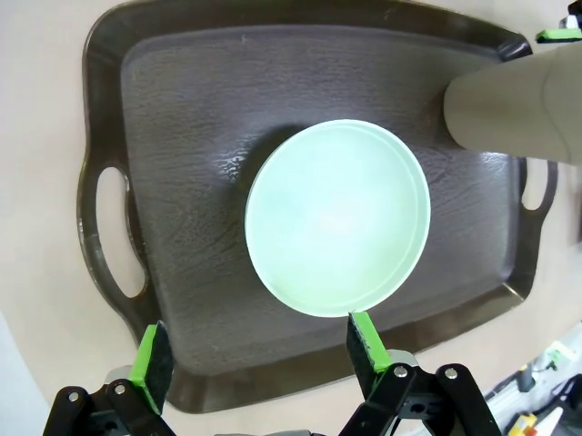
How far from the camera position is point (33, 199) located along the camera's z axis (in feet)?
0.608

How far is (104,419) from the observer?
81 millimetres

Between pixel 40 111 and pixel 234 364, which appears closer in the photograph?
pixel 40 111

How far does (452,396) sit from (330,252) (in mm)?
144

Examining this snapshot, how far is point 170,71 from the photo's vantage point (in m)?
0.191

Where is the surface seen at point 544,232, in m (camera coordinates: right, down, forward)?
(0.325, 0.009, 0.322)

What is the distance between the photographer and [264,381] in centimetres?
23.8

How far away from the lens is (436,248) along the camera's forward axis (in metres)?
0.268

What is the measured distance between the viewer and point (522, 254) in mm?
300

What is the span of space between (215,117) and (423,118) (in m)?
0.162

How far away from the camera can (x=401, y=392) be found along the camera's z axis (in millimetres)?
88

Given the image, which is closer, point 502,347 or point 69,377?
point 69,377

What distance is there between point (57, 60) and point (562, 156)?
34.1 cm

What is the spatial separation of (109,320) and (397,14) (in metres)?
0.317

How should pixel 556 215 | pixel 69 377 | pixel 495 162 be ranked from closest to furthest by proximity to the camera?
pixel 69 377 < pixel 495 162 < pixel 556 215

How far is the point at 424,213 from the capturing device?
19.6 centimetres

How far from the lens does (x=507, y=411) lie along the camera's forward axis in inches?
26.02

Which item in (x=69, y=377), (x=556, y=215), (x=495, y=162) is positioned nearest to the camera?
(x=69, y=377)

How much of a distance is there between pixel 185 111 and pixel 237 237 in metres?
0.092

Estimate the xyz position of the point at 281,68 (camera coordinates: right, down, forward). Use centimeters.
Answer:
(-0.2, -10.6, 20.6)

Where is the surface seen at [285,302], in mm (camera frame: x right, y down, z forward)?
(1, 44, 182)

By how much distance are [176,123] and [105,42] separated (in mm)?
74

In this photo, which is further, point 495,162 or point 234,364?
point 495,162
